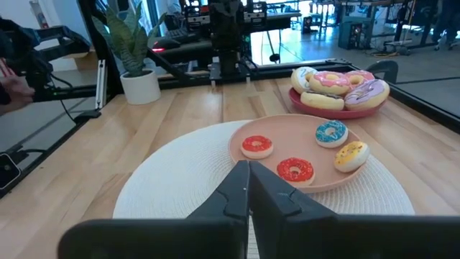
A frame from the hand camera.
> Would the blue donut seen at 325,137 have to shift to the right or to the left to be centred horizontally in the shot?
Left
> Does the yellow donut seen at 352,155 come in wider than 57 millimetres?
Nope
> the spot where the yellow donut seen at 352,155 is: what camera-relative move (left/right, up/down, forward/back) gets the blue donut seen at 325,137 there? [mm]
7 millimetres right, 21 millimetres down, 67 millimetres back
> Work out the camera-relative left/right, up/down and forward/back move that takes the blue donut seen at 325,137 to the spot where the salmon-pink plate seen at 290,129 is. [mm]
39 millimetres left, 14 millimetres up, 58 millimetres forward
